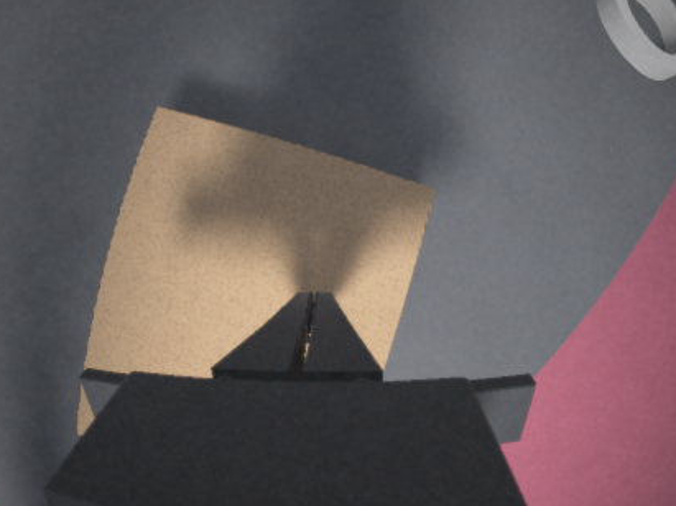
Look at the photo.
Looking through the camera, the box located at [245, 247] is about 0.178 m away.
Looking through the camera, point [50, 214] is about 0.198 m away.
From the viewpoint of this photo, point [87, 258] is 0.201 m away.
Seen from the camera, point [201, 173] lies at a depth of 0.177 m.
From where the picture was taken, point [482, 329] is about 0.224 m away.
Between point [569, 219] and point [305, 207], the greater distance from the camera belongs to point [569, 219].
